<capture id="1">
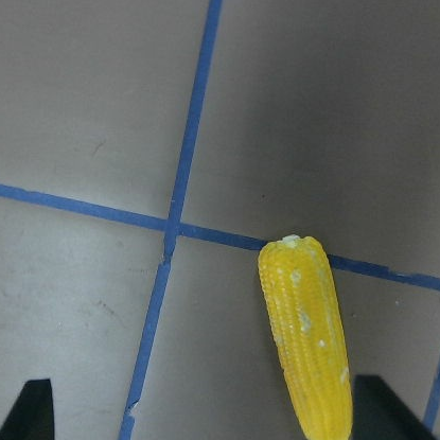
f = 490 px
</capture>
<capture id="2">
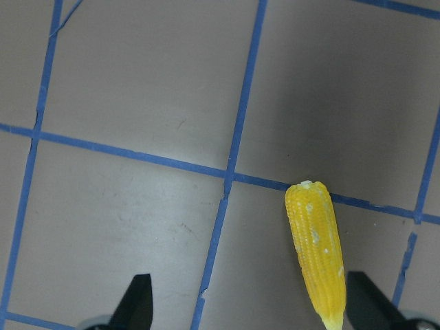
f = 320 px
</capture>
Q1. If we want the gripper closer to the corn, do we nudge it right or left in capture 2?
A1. right

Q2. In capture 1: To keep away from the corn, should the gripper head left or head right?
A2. left

